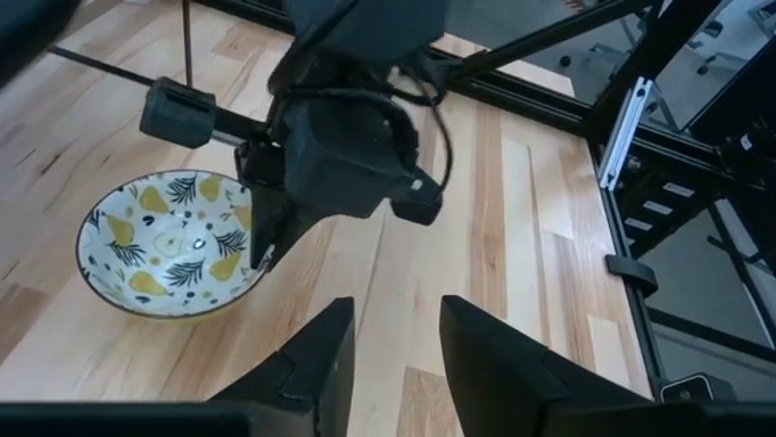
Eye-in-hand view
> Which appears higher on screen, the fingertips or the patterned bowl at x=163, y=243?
the patterned bowl at x=163, y=243
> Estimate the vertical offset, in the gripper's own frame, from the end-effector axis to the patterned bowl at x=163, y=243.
down 2.2 inches
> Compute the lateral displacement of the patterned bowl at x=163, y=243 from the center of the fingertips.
left 6.4 inches
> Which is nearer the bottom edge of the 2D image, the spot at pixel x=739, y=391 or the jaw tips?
the spot at pixel x=739, y=391
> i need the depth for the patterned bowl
12.8 inches
